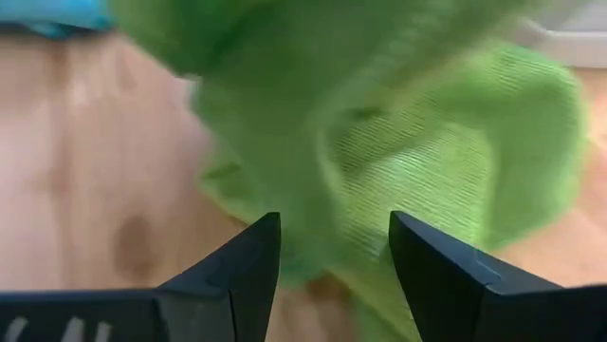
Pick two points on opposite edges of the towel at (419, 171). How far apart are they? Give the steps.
Real span ≈ 17.4 cm
Edges: (202, 171), (579, 171)
Span in pixels = 579 - 202 = 377 px
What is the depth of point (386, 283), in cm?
11.5
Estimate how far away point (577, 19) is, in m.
0.164
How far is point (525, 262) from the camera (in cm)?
13.0
